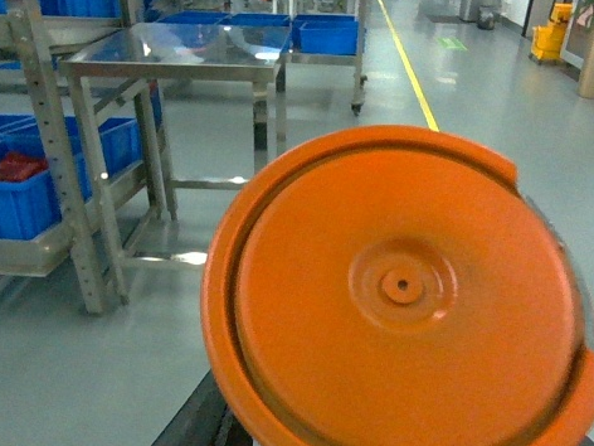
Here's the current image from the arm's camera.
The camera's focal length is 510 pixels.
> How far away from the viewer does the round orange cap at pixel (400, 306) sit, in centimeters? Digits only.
6.7
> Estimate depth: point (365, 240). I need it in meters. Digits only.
0.067
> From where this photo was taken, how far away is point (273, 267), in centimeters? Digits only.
6.7
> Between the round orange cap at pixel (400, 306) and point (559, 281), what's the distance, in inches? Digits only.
0.8
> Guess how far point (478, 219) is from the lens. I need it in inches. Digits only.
2.6
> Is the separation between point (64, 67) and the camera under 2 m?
yes
